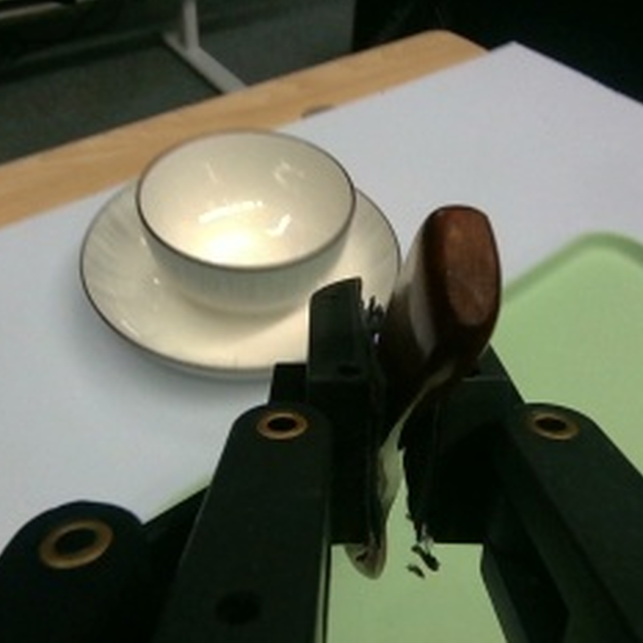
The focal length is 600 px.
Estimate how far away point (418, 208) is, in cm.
43.5
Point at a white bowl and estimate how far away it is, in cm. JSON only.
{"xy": [246, 194], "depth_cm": 36.0}
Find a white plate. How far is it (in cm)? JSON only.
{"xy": [213, 343], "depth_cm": 32.9}
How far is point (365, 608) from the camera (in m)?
0.249
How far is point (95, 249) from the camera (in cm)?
33.9
